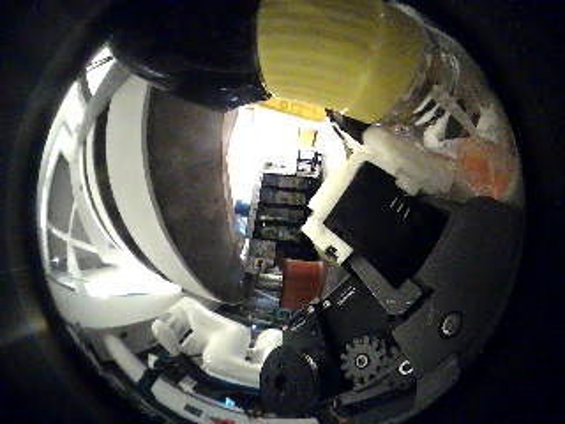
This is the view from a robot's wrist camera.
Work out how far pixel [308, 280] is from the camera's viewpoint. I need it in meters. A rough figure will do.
Approx. 2.54 meters
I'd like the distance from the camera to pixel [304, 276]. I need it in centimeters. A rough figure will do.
Approx. 256 centimeters
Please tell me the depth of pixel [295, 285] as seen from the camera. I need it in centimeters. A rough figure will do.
Approx. 253 centimeters
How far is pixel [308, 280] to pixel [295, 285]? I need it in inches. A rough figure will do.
Approx. 11 inches
